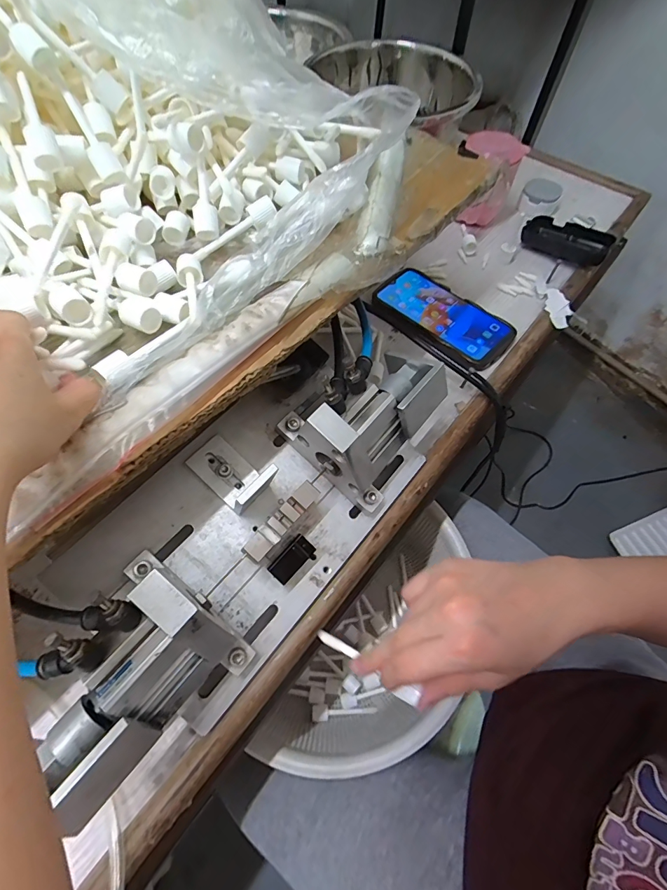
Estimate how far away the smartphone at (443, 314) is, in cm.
49.2
